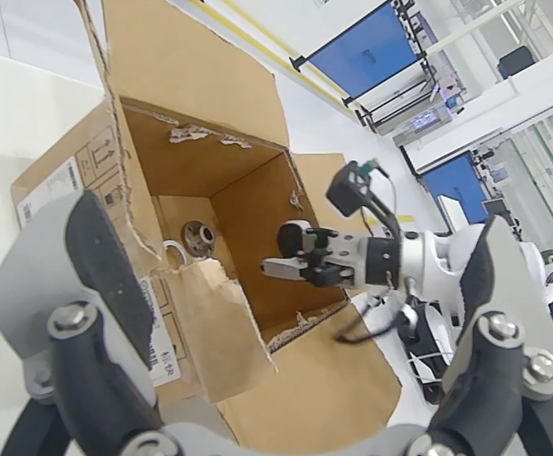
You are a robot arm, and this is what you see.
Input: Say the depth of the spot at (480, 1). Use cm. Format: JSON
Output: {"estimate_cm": 626.8}
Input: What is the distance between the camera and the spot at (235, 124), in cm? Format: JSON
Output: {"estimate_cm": 45.6}
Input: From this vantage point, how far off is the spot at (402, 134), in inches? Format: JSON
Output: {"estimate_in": 248.9}
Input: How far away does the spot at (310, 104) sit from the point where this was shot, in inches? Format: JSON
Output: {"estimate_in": 146.8}
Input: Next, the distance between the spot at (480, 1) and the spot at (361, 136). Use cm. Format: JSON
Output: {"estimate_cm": 390.8}
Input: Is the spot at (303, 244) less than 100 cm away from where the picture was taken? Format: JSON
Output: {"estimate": true}
